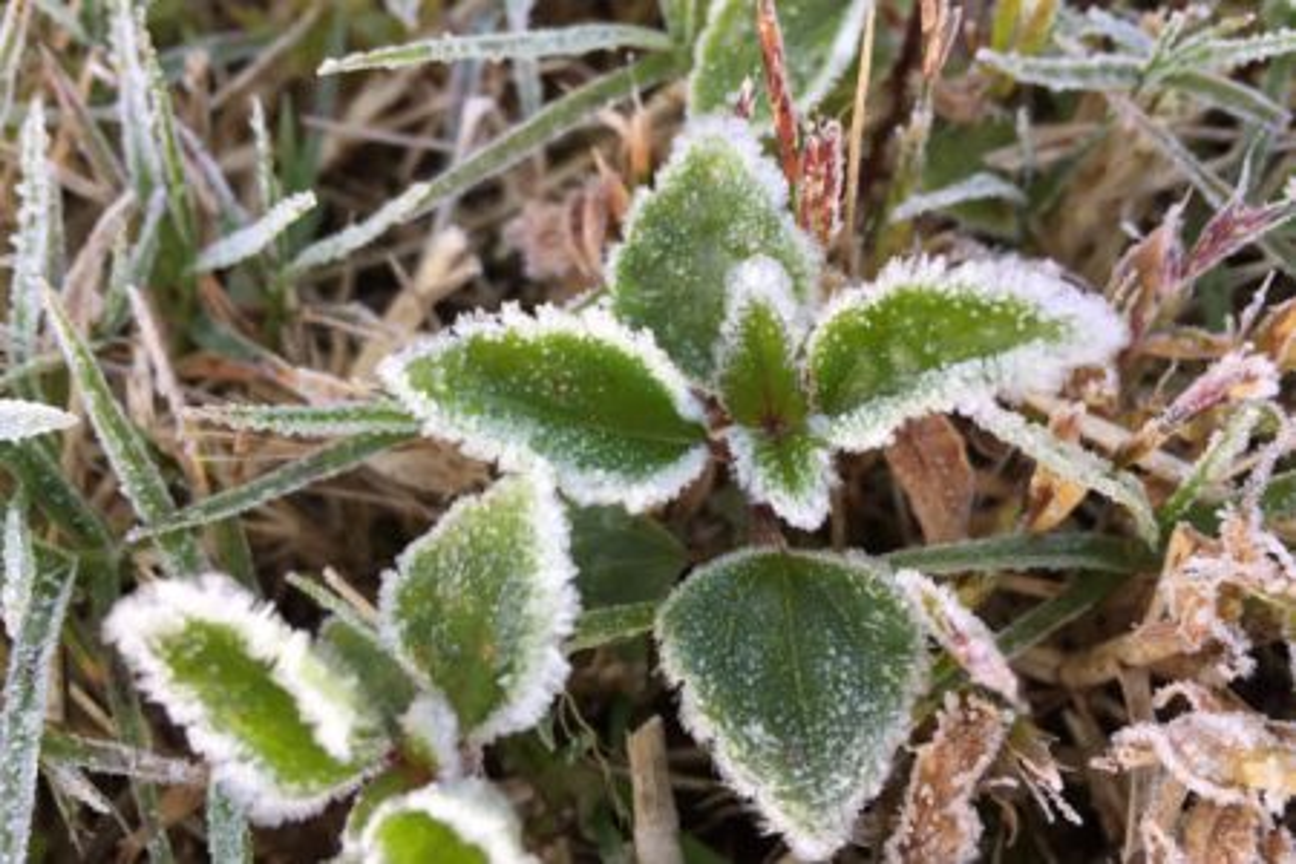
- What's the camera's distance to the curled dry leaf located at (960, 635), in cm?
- I'd say 21.5 centimeters.
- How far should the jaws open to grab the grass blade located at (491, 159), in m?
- About 0.003 meters, judging by the image.
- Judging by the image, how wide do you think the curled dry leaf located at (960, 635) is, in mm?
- Looks like 3 millimeters.
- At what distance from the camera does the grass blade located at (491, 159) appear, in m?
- I'd estimate 0.267 meters.
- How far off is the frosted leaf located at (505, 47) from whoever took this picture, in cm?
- Maybe 26.5 centimeters.
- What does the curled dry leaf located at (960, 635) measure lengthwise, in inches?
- Roughly 0.5 inches at its longest.
